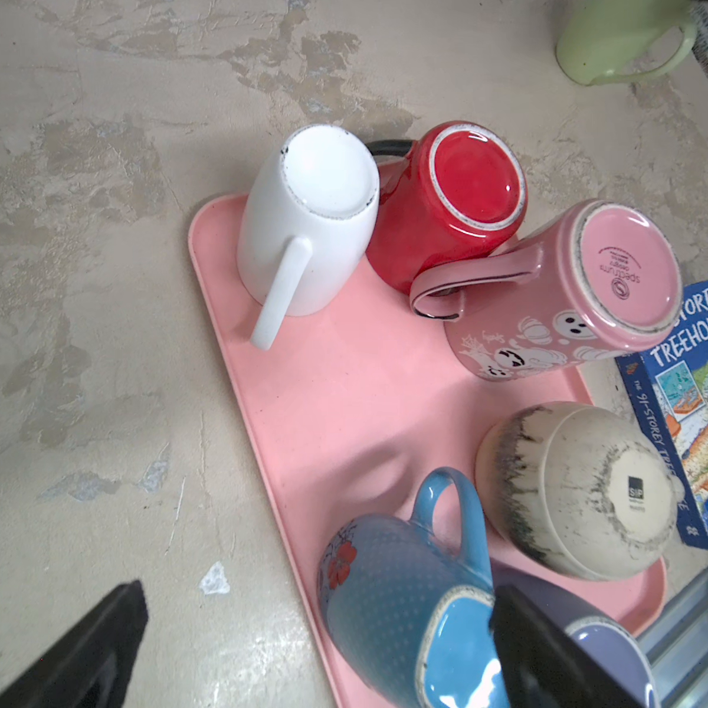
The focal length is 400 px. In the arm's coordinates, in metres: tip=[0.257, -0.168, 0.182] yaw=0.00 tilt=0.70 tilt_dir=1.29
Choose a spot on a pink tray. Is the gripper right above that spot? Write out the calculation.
Pink tray: pixel (361, 404)
Where the gripper would land: (252, 482)
Error right in the picture ≈ 0.077 m
Error up in the picture ≈ 0.048 m
Picture right, in the arm's axes = (cos(yaw), sin(yaw)) = (cos(0.00), sin(0.00)) = (1.000, 0.000)
Picture up, in the arm's axes = (-sin(yaw), cos(yaw)) = (0.000, 1.000)
Move = error right · picture right + error up · picture up = 0.077 · (1.000, 0.000) + 0.048 · (0.000, 1.000) = (0.077, 0.048) m
Target = tip + move = (0.257, -0.168) + (0.077, 0.048) = (0.334, -0.120) m
Length of the move = √(0.077² + 0.048²) = 0.091 m
Lined up (within 0.02 m)? 0.091 ≥ 0.02, so no
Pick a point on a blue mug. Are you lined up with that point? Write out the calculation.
Blue mug: pixel (405, 598)
Where the gripper would land: (252, 482)
Error right in the picture ≈ 0.062 m
Error up in the picture ≈ -0.039 m
Picture right, in the arm's axes = (cos(yaw), sin(yaw)) = (cos(0.00), sin(0.00)) = (1.000, 0.000)
Picture up, in the arm's axes = (-sin(yaw), cos(yaw)) = (0.000, 1.000)
Move = error right · picture right + error up · picture up = 0.062 · (1.000, 0.000) + (-0.039) · (0.000, 1.000) = (0.062, -0.039) m
Target = tip + move = (0.257, -0.168) + (0.062, -0.039) = (0.319, -0.207) m
Length of the move = √(0.062² + (-0.039)²) = 0.073 m
Lined up (within 0.02 m)? 0.073 ≥ 0.02, so no
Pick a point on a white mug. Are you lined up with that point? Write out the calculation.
White mug: pixel (314, 193)
Where the gripper would land: (252, 482)
Error right in the picture ≈ 0.018 m
Error up in the picture ≈ 0.138 m
Picture right, in the arm's axes = (cos(yaw), sin(yaw)) = (cos(0.00), sin(0.00)) = (1.000, 0.000)
Picture up, in the arm's axes = (-sin(yaw), cos(yaw)) = (0.000, 1.000)
Move = error right · picture right + error up · picture up = 0.018 · (1.000, 0.000) + 0.138 · (0.000, 1.000) = (0.018, 0.138) m
Target = tip + move = (0.257, -0.168) + (0.018, 0.138) = (0.275, -0.030) m
Length of the move = √(0.018² + 0.138²) = 0.139 m
Lined up (within 0.02 m)? 0.139 ≥ 0.02, so no
